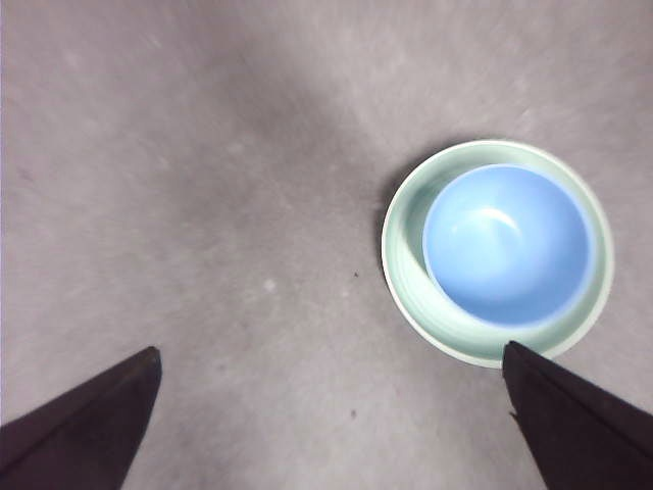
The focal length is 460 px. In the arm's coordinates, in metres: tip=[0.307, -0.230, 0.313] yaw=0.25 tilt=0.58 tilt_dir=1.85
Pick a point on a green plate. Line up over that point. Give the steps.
Green plate: pixel (470, 339)
Where the gripper would land: (344, 352)
Gap right in the picture: about 0.109 m
Gap up in the picture: about 0.010 m
Picture right, in the arm's axes = (cos(yaw), sin(yaw)) = (cos(0.25), sin(0.25)) = (0.969, 0.247)
Picture up, in the arm's axes = (-sin(yaw), cos(yaw)) = (-0.247, 0.969)
Move = gap right * picture right + gap up * picture up = 0.109 * (0.969, 0.247) + 0.010 * (-0.247, 0.969) = (0.103, 0.037) m
Target = tip + move = (0.307, -0.230) + (0.103, 0.037) = (0.410, -0.193) m
Distance to move = sqrt(0.103^2 + 0.037^2) = 0.109 m
Lined up already (within 0.02 m)? 0.109 >= 0.02, so no
